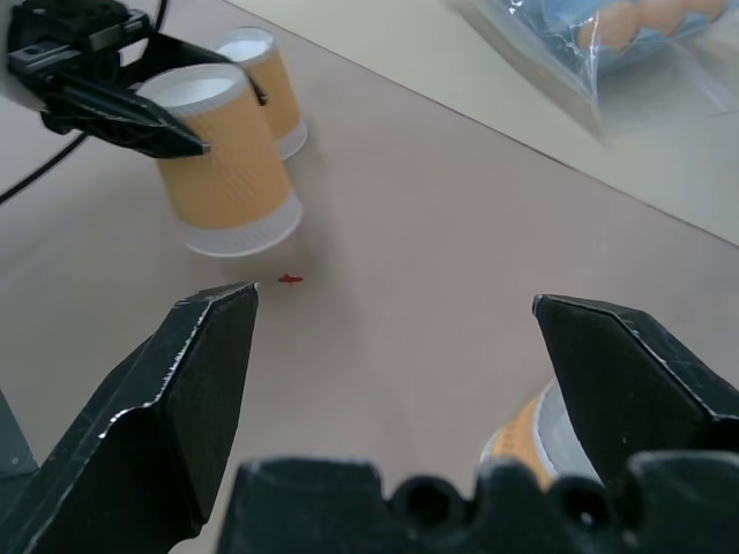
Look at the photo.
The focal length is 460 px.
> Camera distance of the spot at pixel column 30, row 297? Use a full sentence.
Along the camera's viewing axis, the spot at pixel column 30, row 297 is 31.5 cm out.
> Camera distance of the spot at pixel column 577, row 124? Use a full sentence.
Along the camera's viewing axis, the spot at pixel column 577, row 124 is 40.5 cm out.
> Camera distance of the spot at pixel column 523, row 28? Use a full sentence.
Along the camera's viewing axis, the spot at pixel column 523, row 28 is 42.5 cm out.
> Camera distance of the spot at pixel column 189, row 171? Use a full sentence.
Along the camera's viewing axis, the spot at pixel column 189, row 171 is 24.0 cm out.
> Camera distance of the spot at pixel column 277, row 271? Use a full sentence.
Along the camera's viewing axis, the spot at pixel column 277, row 271 is 31.7 cm out.
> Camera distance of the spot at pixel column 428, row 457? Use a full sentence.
Along the camera's viewing axis, the spot at pixel column 428, row 457 is 23.8 cm out.
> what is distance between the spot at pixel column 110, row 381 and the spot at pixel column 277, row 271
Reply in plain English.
Straight-line distance, the spot at pixel column 110, row 381 to the spot at pixel column 277, row 271: 25.8 cm.
